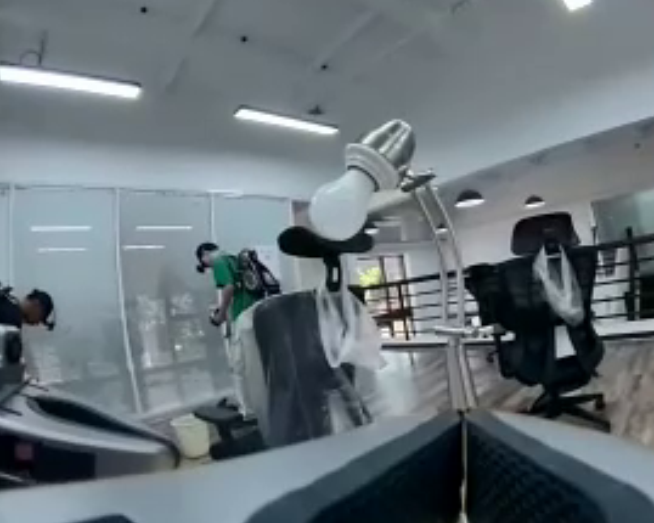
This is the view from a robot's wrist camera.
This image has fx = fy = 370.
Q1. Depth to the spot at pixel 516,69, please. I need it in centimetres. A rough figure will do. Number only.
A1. 343

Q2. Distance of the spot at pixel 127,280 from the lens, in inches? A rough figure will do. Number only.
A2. 164

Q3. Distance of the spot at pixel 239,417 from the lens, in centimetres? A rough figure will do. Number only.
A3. 133

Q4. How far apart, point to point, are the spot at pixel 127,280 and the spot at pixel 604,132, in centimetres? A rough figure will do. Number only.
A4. 528

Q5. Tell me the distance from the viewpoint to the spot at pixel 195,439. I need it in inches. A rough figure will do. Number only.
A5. 105

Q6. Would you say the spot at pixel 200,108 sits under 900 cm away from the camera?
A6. yes

